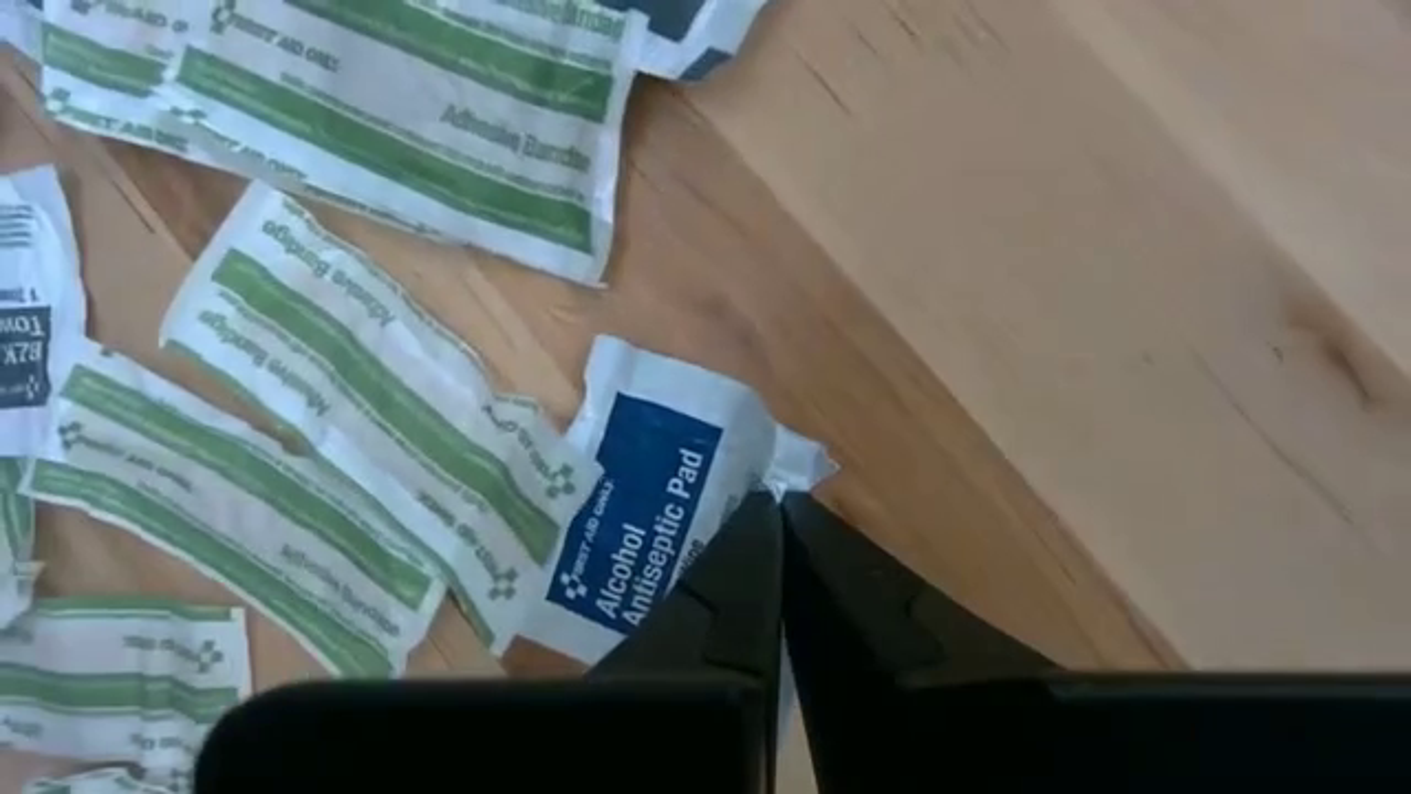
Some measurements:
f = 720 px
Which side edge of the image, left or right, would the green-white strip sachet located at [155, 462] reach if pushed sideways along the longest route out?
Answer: Right.
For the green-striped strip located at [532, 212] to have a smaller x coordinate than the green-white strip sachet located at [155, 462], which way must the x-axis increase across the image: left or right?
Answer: Left.
